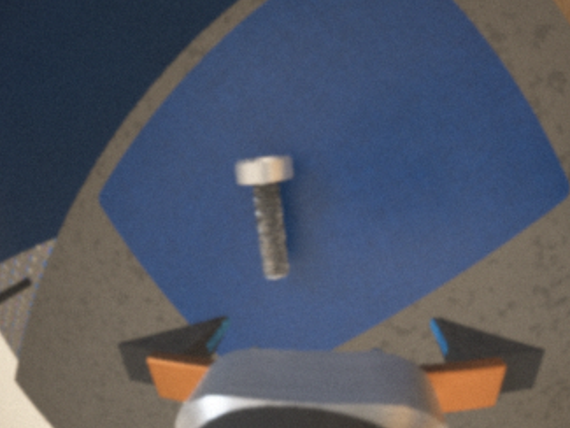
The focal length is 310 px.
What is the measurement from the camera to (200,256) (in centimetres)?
26.1

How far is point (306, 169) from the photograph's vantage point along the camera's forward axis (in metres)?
0.219

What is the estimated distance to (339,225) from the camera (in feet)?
0.724

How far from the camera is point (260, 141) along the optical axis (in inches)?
8.80

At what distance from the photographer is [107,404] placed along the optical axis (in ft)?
1.295

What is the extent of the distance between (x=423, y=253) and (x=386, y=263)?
0.029m

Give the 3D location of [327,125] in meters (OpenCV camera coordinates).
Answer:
(0.028, -0.062, 0.208)

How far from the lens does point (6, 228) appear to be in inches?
27.08

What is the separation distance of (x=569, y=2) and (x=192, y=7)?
2.409ft

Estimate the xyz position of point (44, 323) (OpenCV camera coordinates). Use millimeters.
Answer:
(-417, 161, 392)

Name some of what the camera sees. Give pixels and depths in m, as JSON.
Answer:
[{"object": "bolt", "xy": [269, 209], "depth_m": 0.205}]

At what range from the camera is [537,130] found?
0.163m

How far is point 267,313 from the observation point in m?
0.255

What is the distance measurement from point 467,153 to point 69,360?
0.607 m
